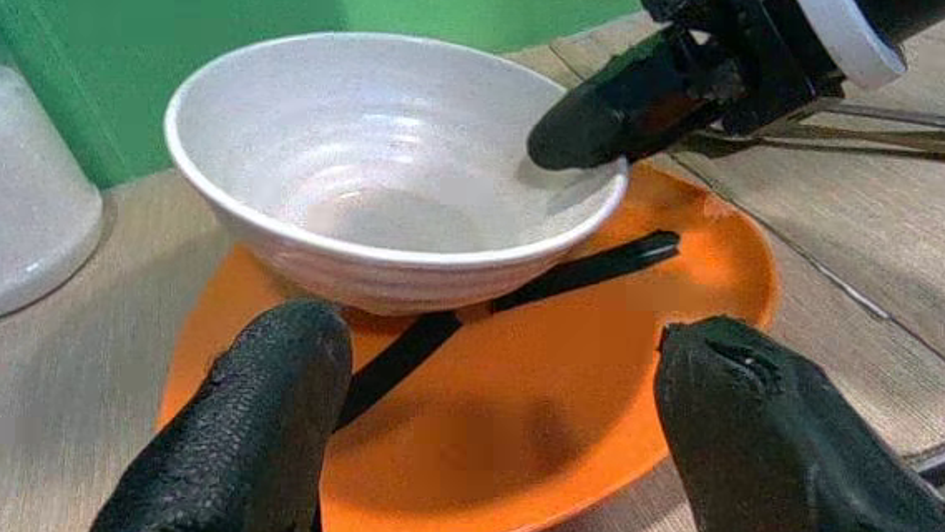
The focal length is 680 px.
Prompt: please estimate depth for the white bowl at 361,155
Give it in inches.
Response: 12.1 in

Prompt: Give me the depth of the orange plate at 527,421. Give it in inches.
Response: 9.0 in

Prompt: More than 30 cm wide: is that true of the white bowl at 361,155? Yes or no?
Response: No

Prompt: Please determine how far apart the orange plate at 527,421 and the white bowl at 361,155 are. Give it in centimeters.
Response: 14.6 cm

